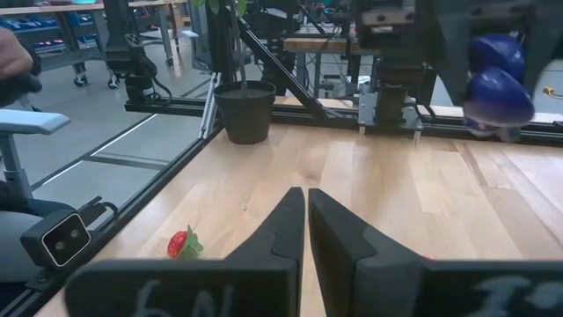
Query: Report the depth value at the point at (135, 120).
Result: 2.9 m from the camera.
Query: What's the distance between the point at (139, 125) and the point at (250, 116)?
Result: 2.6 m
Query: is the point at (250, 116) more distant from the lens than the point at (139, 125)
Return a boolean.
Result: False
